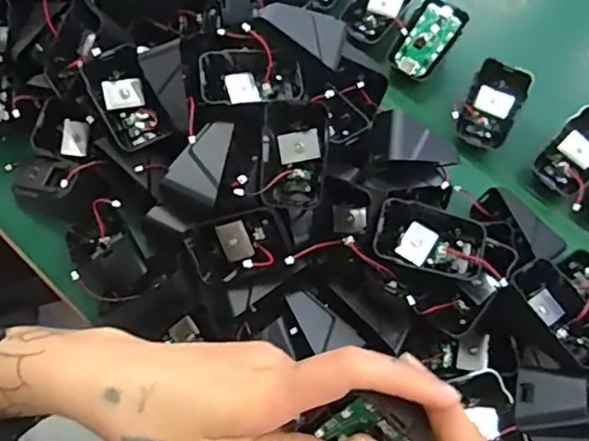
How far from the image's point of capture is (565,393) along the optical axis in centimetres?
34.1

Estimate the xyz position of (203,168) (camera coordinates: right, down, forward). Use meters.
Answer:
(-0.061, -0.035, 0.385)

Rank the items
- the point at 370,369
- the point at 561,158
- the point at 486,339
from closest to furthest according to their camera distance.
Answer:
the point at 370,369
the point at 486,339
the point at 561,158

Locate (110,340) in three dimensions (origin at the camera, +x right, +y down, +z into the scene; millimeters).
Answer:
(-91, 59, 283)

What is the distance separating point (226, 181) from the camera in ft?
1.25

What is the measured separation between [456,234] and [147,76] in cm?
23.8

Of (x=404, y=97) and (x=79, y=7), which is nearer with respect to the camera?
(x=79, y=7)

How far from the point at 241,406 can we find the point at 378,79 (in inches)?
11.92

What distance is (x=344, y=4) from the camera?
51.1 centimetres

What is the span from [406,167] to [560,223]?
0.471 ft

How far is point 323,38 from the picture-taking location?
41.4 centimetres

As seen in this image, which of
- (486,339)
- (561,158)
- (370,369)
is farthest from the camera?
(561,158)

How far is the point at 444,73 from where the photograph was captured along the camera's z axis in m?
0.52

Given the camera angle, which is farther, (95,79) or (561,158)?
(561,158)

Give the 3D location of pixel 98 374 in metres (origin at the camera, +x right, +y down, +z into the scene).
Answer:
(-0.088, 0.069, 0.259)

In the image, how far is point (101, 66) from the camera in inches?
16.01

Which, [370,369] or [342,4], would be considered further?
[342,4]

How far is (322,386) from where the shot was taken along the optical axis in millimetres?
236

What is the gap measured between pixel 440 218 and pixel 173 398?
225mm

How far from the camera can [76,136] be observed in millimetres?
453

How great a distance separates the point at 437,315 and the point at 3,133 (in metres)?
0.38

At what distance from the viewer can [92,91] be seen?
40.3 cm

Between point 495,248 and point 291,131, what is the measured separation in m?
0.15
